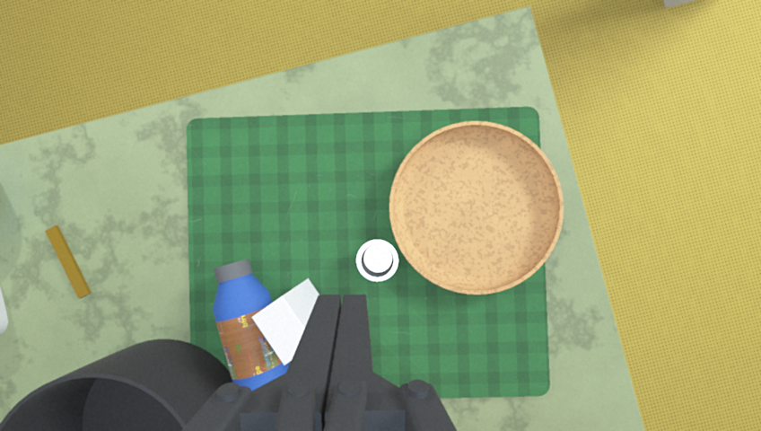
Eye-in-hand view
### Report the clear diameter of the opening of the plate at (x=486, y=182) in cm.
15

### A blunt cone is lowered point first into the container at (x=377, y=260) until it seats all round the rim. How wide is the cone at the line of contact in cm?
3

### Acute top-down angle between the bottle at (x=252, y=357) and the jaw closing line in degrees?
74

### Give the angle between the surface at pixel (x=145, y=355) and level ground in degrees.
89

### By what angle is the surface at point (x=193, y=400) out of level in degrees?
90

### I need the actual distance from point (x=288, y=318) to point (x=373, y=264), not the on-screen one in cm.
11

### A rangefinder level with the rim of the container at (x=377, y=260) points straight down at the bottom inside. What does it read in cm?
2

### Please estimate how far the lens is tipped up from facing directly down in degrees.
2

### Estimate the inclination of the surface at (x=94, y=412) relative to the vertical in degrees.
90

